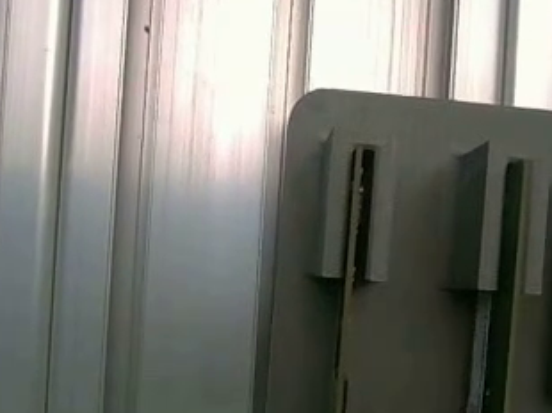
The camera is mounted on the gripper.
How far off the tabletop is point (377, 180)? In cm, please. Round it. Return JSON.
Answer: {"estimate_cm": 2}
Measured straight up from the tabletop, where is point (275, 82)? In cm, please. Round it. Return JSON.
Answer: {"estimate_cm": 0}
